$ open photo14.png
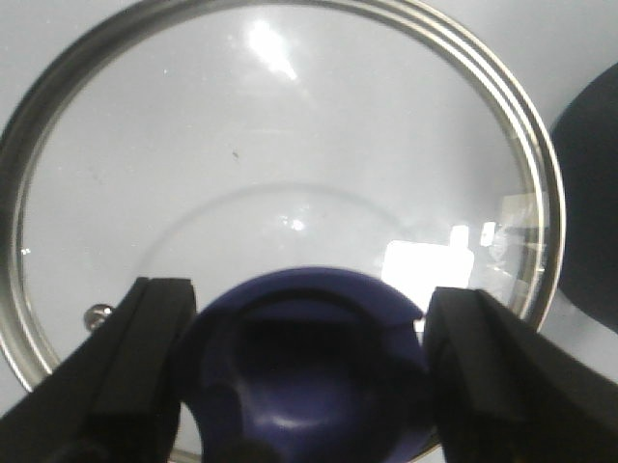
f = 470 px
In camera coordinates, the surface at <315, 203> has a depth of 255 mm.
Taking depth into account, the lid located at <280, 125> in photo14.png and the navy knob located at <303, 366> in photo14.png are 169 mm apart.
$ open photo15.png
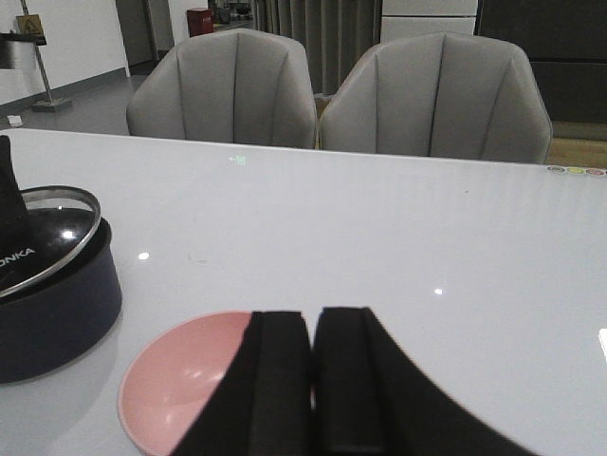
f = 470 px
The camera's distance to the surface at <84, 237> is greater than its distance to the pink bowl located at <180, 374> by 61 mm.
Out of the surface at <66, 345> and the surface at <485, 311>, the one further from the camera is the surface at <485, 311>.
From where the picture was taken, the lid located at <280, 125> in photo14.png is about 246 mm away.
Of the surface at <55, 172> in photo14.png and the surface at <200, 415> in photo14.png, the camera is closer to the surface at <200, 415> in photo14.png.
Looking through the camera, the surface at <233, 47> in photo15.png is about 1204 mm away.
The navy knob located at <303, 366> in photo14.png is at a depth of 96 mm.
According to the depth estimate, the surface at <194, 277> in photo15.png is 535 mm from the camera.
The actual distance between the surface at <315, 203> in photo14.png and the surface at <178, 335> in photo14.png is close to 167 mm.
